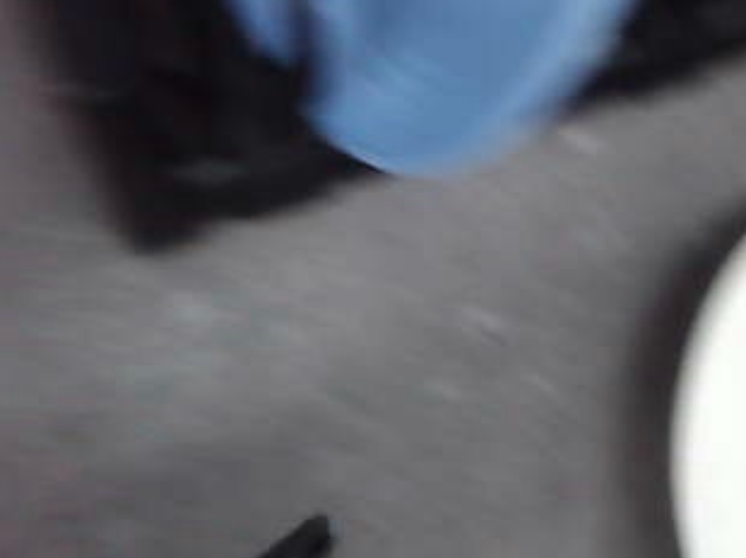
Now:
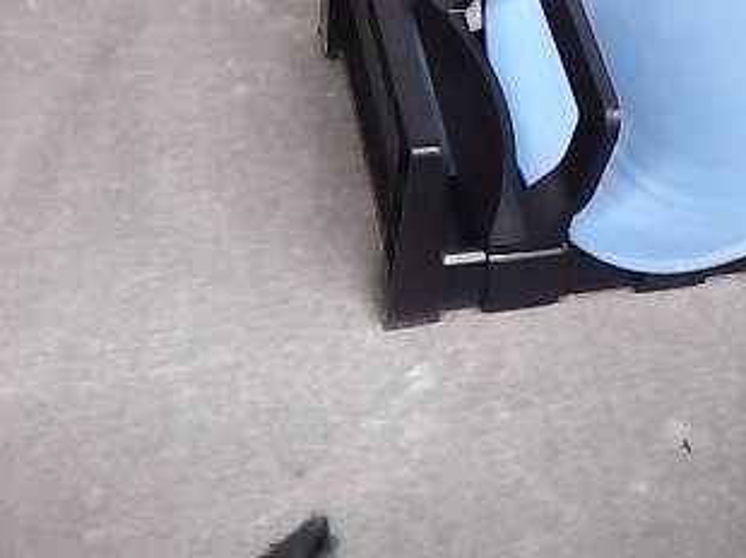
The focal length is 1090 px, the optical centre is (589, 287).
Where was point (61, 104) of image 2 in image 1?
out of view
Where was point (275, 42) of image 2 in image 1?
out of view
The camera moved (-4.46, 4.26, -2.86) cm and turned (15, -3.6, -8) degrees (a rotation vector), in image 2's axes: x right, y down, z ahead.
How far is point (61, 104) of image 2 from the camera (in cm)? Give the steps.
Match in image 1: out of view, so can't triangulate
Depth by eye: about 33.8 cm
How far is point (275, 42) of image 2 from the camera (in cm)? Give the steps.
Match in image 1: out of view, so can't triangulate
Depth by eye: about 37.2 cm
